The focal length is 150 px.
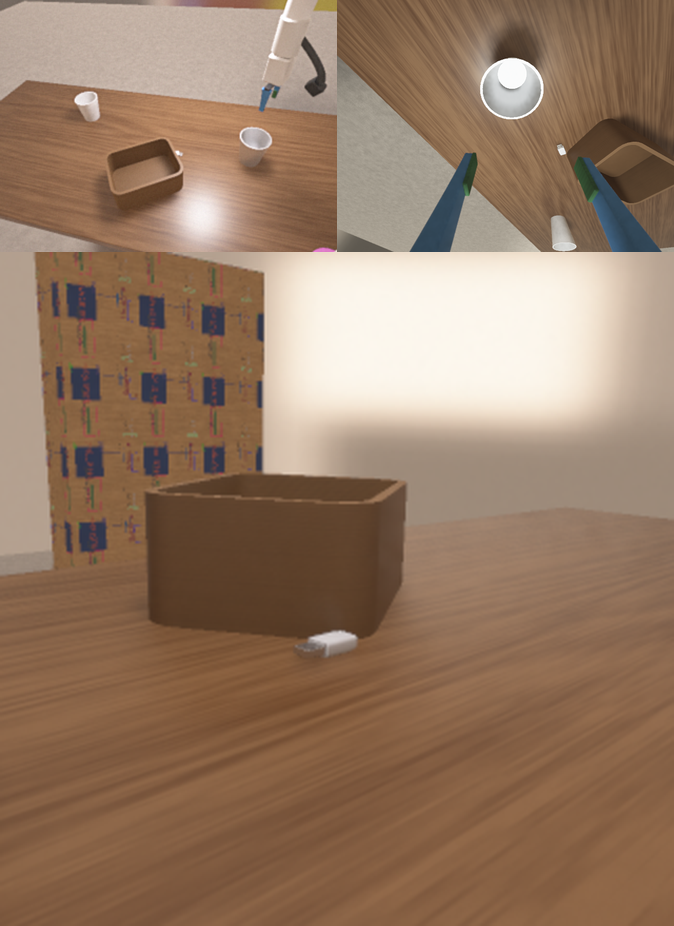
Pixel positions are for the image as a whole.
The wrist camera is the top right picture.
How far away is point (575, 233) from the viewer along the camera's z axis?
650 millimetres

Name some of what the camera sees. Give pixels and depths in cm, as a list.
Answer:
- plug (560, 149): 36.9 cm
- bin (628, 164): 39.5 cm
- cup (512, 88): 29.3 cm

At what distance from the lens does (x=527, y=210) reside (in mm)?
560

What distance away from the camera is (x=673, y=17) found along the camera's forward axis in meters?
0.22

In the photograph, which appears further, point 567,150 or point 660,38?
point 567,150

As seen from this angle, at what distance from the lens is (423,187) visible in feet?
6.25

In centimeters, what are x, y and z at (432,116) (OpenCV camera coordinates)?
(-17.1, -2.2, 34.4)

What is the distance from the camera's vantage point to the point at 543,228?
63.7cm

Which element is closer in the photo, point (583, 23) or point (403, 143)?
point (583, 23)

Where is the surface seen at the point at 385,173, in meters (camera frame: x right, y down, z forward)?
(-1.462, 0.573, 1.779)

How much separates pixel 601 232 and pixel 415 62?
89.0cm

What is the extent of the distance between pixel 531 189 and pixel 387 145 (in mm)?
1665

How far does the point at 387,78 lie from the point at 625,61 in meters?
0.46

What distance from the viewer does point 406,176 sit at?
1793 mm

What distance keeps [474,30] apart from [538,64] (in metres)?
0.13

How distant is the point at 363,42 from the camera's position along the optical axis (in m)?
0.26

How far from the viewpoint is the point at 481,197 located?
6.495ft

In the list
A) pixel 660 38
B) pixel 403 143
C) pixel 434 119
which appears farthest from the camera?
pixel 403 143
